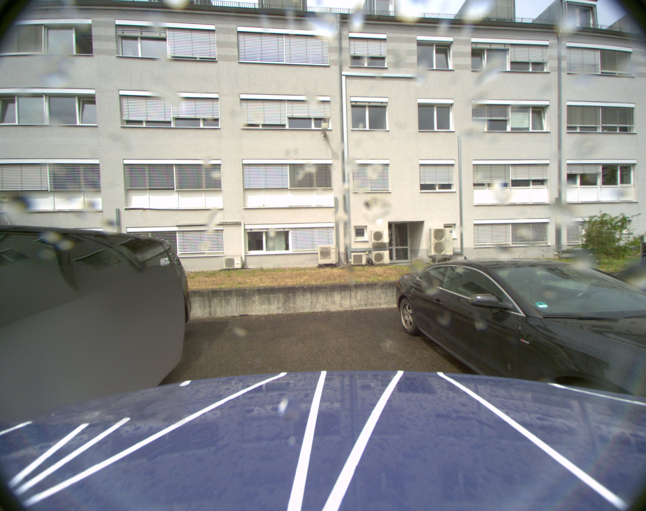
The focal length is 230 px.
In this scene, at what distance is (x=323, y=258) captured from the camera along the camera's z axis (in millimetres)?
10608

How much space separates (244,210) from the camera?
10614 millimetres

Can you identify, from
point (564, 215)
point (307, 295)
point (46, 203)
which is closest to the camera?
point (307, 295)

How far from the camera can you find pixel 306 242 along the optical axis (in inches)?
434

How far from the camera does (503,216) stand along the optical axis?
11762 mm

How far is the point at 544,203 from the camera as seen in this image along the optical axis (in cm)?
1212

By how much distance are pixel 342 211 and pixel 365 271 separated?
3.21m

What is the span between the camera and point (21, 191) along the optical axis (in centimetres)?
990

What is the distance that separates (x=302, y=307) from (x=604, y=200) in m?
17.9

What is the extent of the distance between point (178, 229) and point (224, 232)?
2104 millimetres

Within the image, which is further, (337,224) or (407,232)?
(407,232)

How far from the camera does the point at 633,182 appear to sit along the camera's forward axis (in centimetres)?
1249

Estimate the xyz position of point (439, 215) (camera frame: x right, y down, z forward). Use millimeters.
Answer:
(5837, -2166, 11469)

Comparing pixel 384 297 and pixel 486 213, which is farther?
pixel 486 213

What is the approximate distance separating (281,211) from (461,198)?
29.6 feet

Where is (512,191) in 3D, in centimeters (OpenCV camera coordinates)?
(991, -349, 1194)

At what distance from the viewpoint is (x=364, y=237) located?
11362mm

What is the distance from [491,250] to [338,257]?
7987 millimetres

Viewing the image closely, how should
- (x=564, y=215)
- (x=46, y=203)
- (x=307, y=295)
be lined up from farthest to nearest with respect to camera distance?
(x=564, y=215) → (x=46, y=203) → (x=307, y=295)

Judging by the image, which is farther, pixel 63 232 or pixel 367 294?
pixel 63 232

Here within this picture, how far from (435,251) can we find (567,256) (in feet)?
25.4

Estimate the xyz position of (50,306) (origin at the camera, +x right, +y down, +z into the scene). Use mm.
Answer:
(-2481, 438, 2054)

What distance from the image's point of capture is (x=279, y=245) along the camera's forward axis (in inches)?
441
